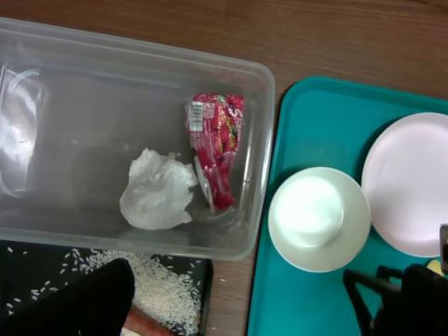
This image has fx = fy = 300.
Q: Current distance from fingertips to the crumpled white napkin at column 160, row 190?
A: 25 centimeters
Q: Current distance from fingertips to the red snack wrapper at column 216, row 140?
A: 28 centimeters
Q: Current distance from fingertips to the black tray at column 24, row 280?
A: 40 centimeters
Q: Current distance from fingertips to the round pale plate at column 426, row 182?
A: 38 centimeters
